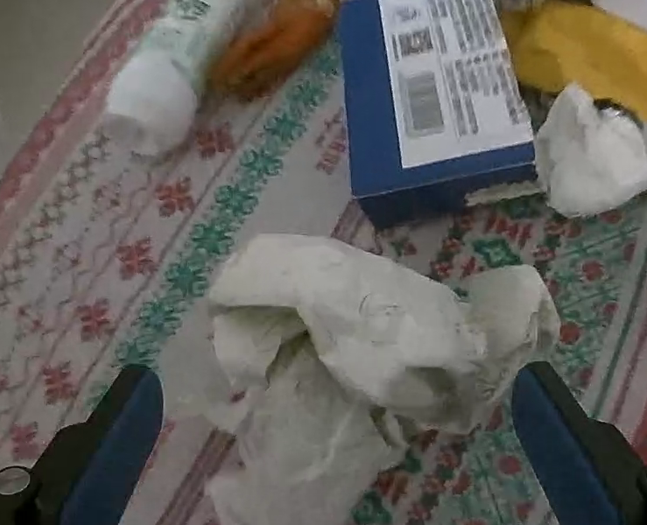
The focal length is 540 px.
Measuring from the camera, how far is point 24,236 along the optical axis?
8.28 inches

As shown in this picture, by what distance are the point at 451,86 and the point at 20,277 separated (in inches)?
7.24

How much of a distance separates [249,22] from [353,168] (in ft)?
0.30

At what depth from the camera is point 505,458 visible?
0.14m

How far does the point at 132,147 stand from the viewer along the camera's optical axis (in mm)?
199

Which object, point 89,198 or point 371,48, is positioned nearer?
point 371,48

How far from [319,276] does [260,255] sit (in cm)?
1.8

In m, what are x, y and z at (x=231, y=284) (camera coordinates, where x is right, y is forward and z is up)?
(-0.023, 0.133, -0.006)

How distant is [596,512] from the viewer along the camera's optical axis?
6.9cm

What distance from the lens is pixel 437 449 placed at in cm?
14.2

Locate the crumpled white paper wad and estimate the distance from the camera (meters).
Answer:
(380, 349), 0.112 meters

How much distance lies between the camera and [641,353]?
137 mm

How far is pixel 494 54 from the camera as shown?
154mm

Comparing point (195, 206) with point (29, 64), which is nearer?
point (195, 206)

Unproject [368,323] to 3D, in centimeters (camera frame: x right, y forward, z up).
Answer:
(0.9, 11.5, -1.3)

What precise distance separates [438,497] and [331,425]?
40mm

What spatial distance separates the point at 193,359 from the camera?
0.17m

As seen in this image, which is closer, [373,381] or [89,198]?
[373,381]
